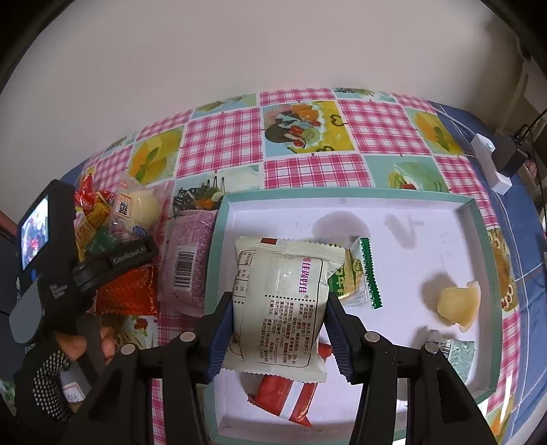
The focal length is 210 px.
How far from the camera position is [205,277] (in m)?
0.172

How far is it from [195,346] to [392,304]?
0.167 meters

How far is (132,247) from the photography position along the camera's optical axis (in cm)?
14.9

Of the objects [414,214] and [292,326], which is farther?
[414,214]

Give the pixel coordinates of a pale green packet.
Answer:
(458, 353)

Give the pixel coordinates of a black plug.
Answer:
[496,161]

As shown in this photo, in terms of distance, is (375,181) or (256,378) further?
(375,181)

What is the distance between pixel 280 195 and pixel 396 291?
0.470 ft

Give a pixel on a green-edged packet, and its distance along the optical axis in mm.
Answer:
(359, 277), 155 mm

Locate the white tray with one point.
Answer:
[479, 240]

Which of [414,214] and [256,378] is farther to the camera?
[414,214]

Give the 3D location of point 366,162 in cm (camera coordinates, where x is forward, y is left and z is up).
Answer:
(23.2, -11.0, 9.8)

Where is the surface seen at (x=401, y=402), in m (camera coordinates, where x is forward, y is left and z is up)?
(0.125, -0.114, -0.148)

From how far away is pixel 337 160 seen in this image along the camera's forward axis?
9.28 inches

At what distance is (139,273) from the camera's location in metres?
0.190

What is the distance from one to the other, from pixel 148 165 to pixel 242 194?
0.670ft

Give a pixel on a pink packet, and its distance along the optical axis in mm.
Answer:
(188, 260), 167 mm

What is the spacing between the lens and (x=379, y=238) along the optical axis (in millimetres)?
191

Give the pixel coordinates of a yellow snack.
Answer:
(458, 305)

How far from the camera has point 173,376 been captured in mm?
53

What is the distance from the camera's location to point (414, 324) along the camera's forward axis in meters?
0.154

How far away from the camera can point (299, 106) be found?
0.276 meters

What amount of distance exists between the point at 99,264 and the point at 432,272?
28.3 centimetres
